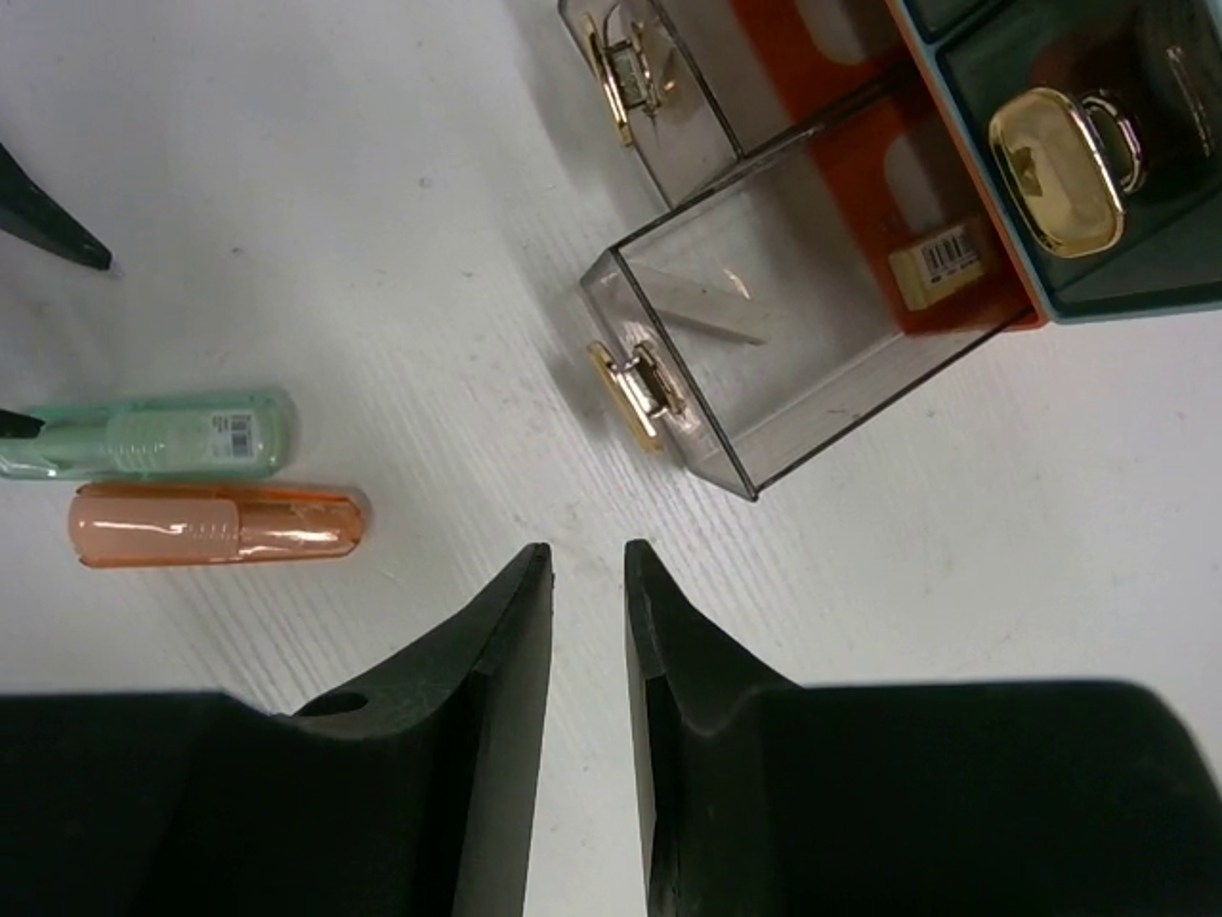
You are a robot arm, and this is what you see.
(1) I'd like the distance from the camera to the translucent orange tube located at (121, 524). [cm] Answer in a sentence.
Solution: In this image, the depth of the translucent orange tube located at (121, 524) is roughly 22.7 centimeters.
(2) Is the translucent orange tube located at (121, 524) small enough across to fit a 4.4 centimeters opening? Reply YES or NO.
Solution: YES
